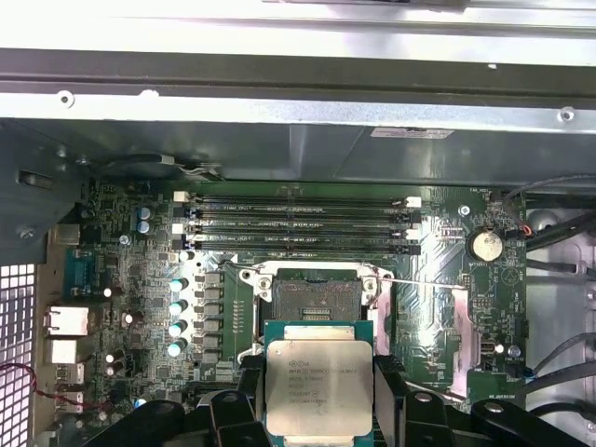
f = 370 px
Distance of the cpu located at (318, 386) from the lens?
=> around 14.3cm
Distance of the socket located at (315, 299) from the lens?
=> around 24.5cm
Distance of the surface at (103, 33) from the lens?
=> around 26.9cm
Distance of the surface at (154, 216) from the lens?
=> around 24.9cm
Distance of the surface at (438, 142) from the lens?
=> around 15.4cm
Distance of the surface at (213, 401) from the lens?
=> around 10.6cm
